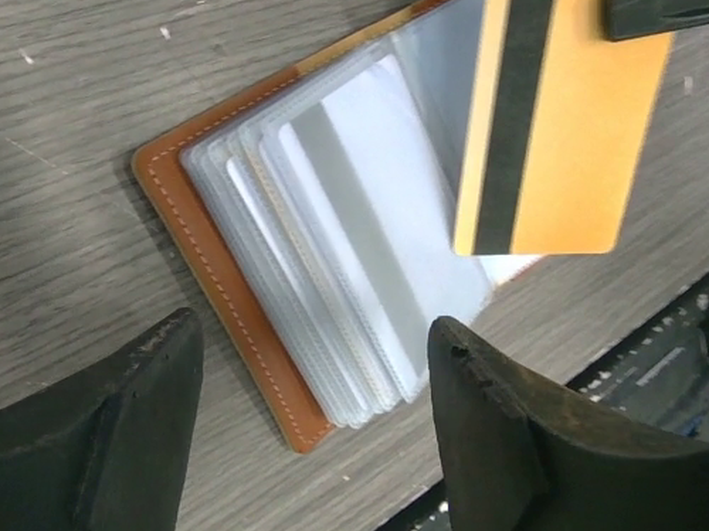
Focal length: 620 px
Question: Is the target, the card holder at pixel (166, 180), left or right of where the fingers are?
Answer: Left

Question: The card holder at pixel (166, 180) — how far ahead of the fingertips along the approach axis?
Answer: Roughly 0.032 m

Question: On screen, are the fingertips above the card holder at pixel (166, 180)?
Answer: No

